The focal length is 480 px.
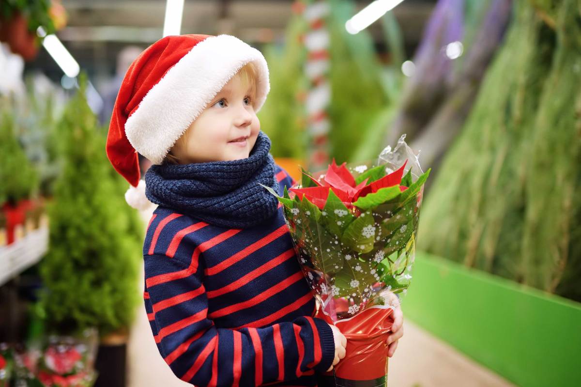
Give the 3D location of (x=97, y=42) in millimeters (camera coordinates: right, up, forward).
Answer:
(-4214, 3299, 10469)

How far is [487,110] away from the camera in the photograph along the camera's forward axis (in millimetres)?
2705

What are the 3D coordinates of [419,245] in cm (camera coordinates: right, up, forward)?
(85, -34, 316)

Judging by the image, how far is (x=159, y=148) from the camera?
996mm

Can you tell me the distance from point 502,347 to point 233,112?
1825 mm

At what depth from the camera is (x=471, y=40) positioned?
3.18 metres

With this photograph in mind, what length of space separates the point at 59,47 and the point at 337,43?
7.88 m

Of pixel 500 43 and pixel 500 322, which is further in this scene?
pixel 500 43

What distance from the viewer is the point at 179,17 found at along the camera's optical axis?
9406 mm

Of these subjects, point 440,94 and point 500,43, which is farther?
point 440,94

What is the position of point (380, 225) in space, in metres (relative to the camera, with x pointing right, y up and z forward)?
(0.16, -0.06, 0.86)

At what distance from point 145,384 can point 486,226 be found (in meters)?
1.86

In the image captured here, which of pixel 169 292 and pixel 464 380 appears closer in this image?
pixel 169 292

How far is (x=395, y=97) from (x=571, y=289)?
11.4 feet

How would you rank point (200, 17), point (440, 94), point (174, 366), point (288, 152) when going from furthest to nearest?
point (200, 17) > point (288, 152) > point (440, 94) > point (174, 366)

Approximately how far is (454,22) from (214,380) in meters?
3.32

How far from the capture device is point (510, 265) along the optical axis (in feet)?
7.28

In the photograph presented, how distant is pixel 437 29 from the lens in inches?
145

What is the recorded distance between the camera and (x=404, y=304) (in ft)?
10.5

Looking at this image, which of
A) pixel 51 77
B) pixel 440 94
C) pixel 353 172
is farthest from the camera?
pixel 51 77

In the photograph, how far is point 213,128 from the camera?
3.22 feet

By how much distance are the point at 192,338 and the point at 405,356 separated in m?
1.91

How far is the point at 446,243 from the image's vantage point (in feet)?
9.21
